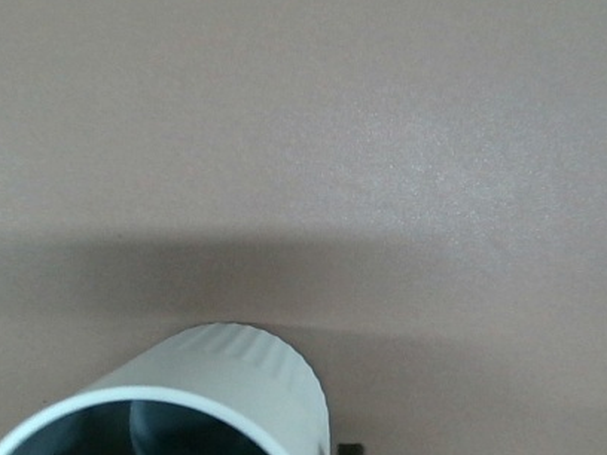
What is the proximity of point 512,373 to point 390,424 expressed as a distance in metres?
0.050

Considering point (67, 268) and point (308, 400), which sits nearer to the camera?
point (308, 400)

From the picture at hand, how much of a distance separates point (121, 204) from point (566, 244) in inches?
6.45

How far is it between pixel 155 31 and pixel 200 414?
0.458ft

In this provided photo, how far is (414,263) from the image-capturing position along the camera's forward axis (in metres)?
0.209

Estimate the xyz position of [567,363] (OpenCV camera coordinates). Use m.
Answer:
(0.100, 0.051, 0.206)

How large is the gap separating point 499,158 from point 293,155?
75 millimetres

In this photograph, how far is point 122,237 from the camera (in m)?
0.216

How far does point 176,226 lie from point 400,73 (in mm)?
98

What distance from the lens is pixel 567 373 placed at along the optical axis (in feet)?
0.676

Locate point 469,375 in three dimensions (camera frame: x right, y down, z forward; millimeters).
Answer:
(62, 56, 209)

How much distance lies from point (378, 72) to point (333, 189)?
0.045 metres

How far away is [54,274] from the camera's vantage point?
218 millimetres

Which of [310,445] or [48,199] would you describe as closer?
[310,445]

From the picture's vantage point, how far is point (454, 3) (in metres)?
0.207

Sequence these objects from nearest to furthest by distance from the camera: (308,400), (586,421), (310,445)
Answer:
1. (310,445)
2. (308,400)
3. (586,421)

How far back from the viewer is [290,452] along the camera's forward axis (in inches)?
5.09

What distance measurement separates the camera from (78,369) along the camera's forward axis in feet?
0.716

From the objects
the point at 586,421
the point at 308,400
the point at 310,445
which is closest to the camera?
the point at 310,445

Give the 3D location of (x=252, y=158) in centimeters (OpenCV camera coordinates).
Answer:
(-1.8, -2.5, 21.3)

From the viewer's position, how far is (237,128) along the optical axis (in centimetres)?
21.3

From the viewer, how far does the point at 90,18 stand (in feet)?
0.708
